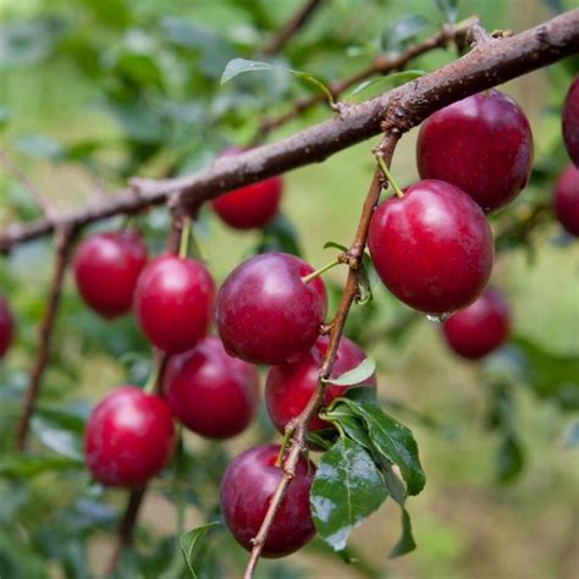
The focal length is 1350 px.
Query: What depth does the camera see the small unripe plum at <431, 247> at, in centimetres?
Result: About 30.9 cm.
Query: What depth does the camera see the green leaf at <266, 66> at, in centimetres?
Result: About 33.1 cm.
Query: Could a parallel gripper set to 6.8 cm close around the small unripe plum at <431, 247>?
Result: Yes
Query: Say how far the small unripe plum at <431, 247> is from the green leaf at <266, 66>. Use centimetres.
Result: That's roughly 6.3 cm.
